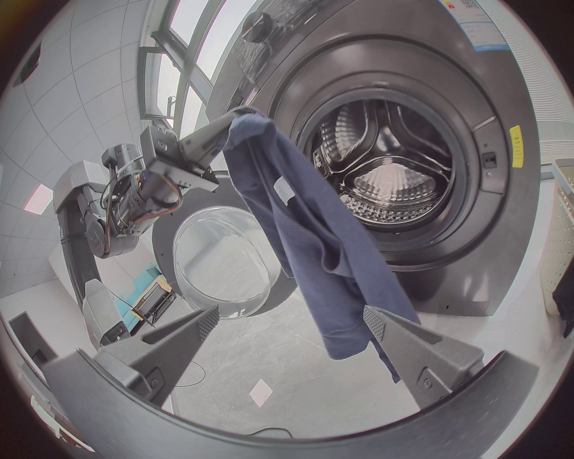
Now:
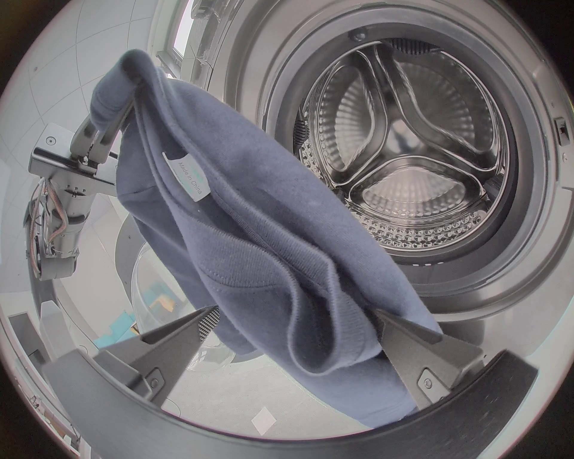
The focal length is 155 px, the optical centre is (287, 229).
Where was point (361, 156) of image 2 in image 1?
[355, 151]
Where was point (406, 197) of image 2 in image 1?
[389, 185]
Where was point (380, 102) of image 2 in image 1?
[373, 112]
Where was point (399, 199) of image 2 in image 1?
[383, 186]
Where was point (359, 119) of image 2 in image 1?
[354, 125]
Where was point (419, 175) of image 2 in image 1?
[400, 170]
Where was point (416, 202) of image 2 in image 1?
[397, 190]
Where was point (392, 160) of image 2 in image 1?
[379, 157]
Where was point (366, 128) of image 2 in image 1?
[360, 131]
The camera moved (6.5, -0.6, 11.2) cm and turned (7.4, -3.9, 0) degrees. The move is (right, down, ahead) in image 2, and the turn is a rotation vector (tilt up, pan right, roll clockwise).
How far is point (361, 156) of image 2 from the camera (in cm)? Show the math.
In image 1: (355, 151)
Lens distortion: too large to triangulate
Depth by eye ≈ 37.3 cm
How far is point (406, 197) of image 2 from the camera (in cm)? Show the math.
In image 1: (389, 185)
Lens distortion: too large to triangulate
Depth by eye ≈ 35.9 cm
